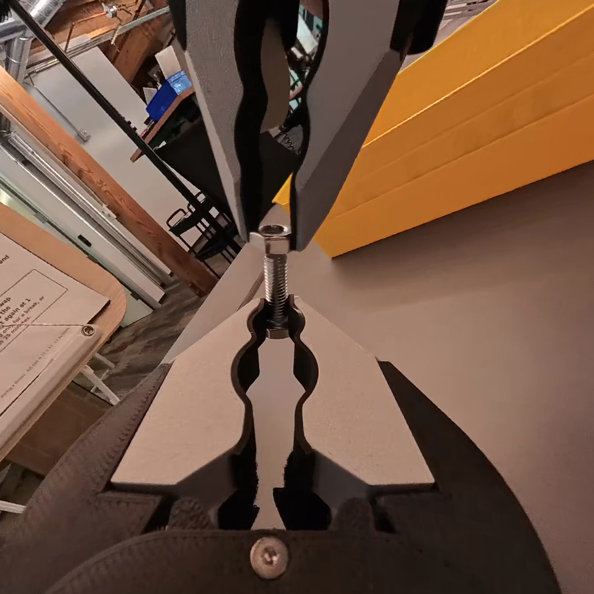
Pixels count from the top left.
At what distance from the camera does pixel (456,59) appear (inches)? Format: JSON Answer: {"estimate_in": 16.5}
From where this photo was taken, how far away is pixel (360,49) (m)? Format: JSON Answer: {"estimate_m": 0.100}
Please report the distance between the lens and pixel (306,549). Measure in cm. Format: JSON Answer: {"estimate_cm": 4.7}
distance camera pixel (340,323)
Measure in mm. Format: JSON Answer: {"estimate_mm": 316}
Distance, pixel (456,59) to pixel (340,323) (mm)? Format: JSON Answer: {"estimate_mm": 342}
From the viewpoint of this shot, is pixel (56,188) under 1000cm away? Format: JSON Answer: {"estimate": true}
